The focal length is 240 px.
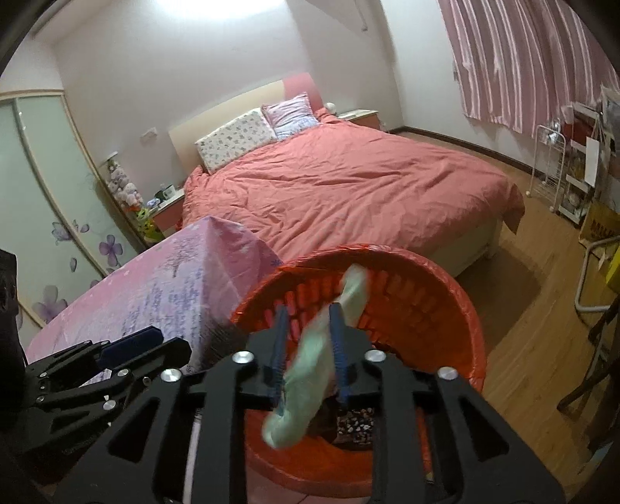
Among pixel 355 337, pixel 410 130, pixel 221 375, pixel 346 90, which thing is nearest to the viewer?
pixel 221 375

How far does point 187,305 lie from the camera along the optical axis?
293 mm

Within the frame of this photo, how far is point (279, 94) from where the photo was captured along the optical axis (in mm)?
1899

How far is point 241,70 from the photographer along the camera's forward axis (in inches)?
67.43

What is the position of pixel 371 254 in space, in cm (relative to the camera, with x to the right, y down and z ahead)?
(7.4, 0.2, 28.2)

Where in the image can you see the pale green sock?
(310,372)

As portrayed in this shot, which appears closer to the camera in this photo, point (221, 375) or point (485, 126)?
point (221, 375)

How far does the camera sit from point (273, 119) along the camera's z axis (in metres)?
1.921

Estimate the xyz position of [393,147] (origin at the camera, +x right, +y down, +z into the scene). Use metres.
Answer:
(0.446, -0.559, 1.140)

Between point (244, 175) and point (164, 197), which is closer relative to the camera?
point (244, 175)

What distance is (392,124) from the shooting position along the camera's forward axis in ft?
8.345

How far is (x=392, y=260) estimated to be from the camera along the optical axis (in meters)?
0.271

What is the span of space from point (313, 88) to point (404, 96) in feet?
3.861

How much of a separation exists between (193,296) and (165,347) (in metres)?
0.214

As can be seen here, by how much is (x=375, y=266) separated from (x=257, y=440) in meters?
0.239

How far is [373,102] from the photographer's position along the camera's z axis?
2.317 m

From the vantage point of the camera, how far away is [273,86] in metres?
1.856

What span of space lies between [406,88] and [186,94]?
93.61 inches
